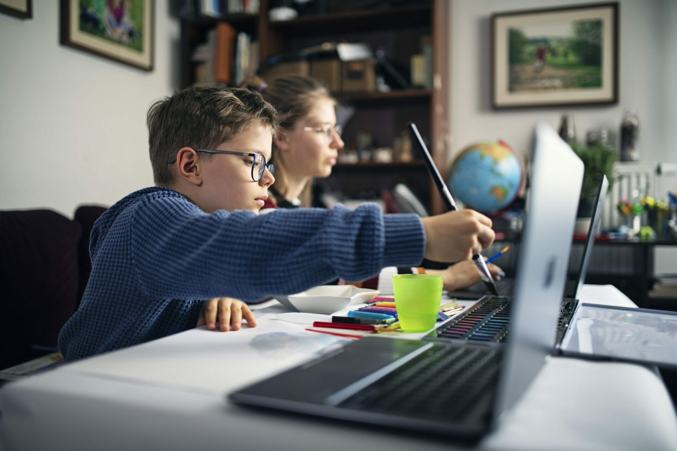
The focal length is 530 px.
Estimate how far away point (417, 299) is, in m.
0.703
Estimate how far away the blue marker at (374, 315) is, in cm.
76.8
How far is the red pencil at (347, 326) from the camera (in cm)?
72.6
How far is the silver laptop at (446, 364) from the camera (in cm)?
42.8
